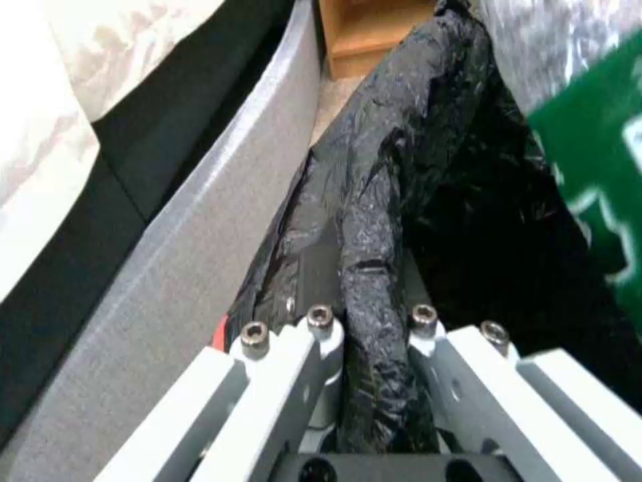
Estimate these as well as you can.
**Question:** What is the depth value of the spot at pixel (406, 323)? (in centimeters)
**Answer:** The spot at pixel (406, 323) sits about 9 cm away.

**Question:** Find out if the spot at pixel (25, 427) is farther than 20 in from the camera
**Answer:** No.

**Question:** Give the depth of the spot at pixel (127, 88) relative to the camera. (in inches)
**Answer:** That's 16 in.

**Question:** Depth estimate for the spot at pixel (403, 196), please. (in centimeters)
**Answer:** It's 13 cm away.

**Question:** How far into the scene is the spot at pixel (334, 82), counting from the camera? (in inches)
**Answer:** Looks like 39 in.

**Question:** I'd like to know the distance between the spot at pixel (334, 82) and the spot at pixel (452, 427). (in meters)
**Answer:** ~1.00 m

